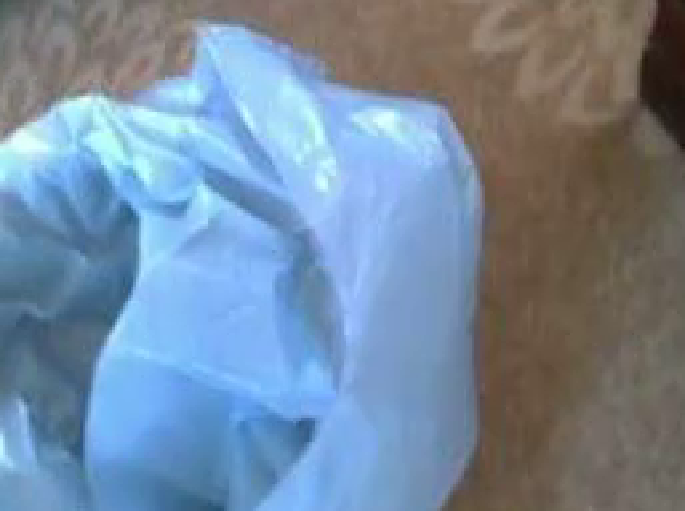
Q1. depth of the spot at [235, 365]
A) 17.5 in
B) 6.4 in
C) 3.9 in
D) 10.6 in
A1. D

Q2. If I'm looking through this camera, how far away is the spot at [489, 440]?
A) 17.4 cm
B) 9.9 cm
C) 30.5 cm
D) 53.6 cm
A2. D

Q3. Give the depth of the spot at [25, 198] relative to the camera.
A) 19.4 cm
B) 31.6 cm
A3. B

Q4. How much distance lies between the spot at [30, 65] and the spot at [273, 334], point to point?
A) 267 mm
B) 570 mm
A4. B

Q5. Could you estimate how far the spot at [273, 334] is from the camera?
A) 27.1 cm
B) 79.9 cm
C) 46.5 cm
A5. A

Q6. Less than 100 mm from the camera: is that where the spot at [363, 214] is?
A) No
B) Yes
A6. A

